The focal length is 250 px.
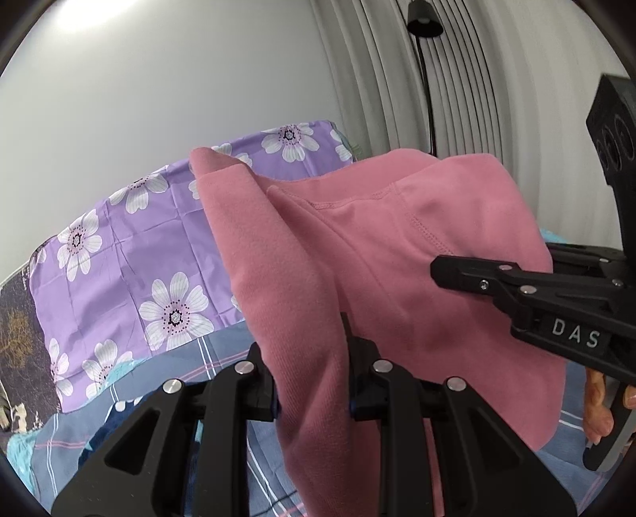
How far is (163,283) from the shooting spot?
25.69 inches

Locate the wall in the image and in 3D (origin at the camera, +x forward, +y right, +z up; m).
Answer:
(158, 80), at (0.641, -0.638, 0.727)

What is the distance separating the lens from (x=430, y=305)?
132 mm

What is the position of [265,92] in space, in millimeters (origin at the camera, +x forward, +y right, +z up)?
(924, -228, 760)

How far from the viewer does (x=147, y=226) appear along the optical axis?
2.128ft

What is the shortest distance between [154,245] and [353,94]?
3.854 ft

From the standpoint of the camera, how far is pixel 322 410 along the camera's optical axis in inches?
2.57

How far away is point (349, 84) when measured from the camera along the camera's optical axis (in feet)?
3.476

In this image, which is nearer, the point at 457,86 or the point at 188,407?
the point at 188,407

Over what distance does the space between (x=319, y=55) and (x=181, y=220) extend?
1157 mm

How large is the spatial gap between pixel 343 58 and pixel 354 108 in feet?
1.002

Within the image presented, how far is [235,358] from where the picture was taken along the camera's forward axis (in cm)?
43.7

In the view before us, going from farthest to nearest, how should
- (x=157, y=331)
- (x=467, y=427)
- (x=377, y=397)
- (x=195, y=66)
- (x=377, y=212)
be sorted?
(x=195, y=66)
(x=157, y=331)
(x=377, y=212)
(x=377, y=397)
(x=467, y=427)

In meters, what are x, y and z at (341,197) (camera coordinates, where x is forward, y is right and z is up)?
(0.182, 0.020, 0.046)

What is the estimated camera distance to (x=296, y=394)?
0.068 m

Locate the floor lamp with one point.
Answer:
(424, 20)

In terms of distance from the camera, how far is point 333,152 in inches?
37.83

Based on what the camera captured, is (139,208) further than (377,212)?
Yes

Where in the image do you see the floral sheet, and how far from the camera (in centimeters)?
(131, 247), 61.7 centimeters

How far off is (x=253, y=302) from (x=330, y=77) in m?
1.448
